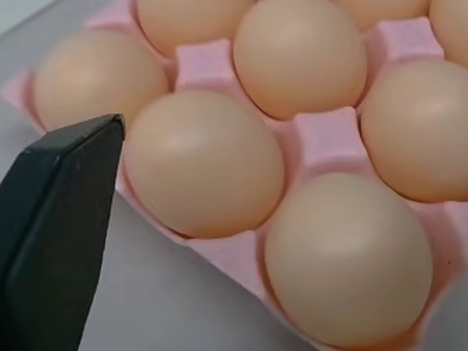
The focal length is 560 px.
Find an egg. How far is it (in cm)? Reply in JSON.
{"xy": [347, 250], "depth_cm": 12.4}
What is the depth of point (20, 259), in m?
0.062
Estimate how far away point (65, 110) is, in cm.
14.9
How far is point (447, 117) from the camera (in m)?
0.141
